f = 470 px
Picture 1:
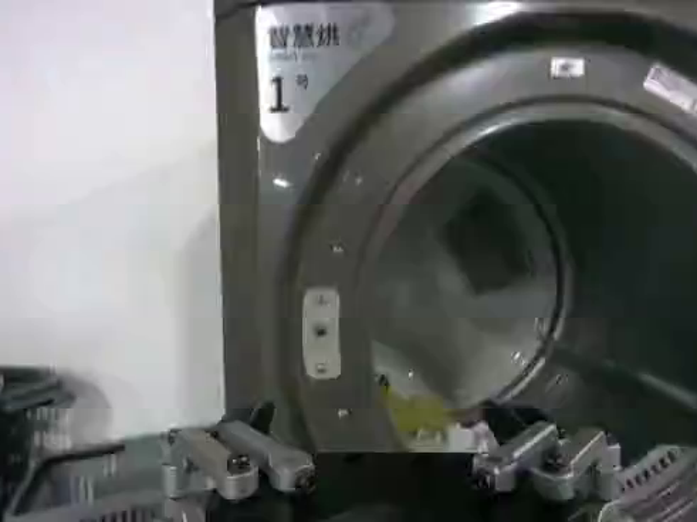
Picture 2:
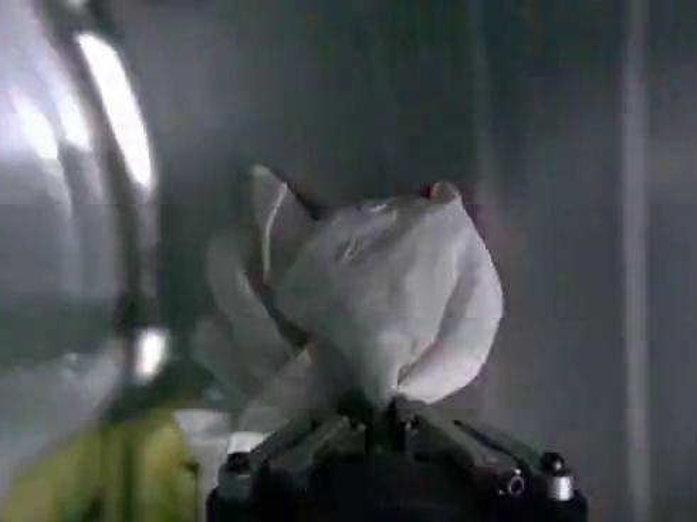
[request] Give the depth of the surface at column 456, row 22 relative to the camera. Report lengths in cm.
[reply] 18
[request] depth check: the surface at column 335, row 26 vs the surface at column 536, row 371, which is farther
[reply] surface at column 536, row 371
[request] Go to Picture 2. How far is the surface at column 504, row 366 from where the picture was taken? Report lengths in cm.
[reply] 22
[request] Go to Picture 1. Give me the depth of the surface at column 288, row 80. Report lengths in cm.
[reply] 15
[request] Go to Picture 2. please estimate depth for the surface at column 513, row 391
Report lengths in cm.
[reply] 22
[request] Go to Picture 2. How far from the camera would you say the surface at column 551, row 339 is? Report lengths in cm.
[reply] 22
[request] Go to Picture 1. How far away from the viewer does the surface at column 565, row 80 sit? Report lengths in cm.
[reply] 16
